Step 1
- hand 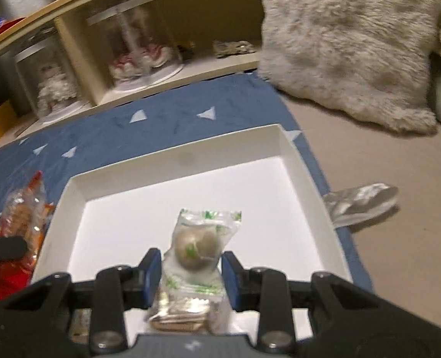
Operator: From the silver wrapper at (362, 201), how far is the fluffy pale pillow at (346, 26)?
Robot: about 26.9 cm
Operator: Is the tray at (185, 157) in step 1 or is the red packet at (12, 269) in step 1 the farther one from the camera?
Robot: the tray
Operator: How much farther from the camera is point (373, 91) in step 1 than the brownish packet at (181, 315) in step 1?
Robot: about 17.2 cm
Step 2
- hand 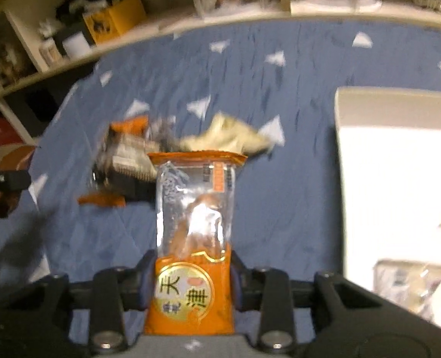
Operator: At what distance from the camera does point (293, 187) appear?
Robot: about 27.9 cm
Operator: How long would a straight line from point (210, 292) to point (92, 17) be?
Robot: about 77.4 cm
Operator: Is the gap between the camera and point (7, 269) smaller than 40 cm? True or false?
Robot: true
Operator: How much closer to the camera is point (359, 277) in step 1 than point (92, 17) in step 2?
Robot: 37.0 cm
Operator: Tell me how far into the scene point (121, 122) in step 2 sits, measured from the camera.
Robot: about 35.6 cm
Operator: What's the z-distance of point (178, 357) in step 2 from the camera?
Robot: about 5.1 cm
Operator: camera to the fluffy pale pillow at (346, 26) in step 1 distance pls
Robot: about 36.8 cm
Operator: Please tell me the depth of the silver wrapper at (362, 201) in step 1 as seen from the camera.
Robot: about 31.3 cm
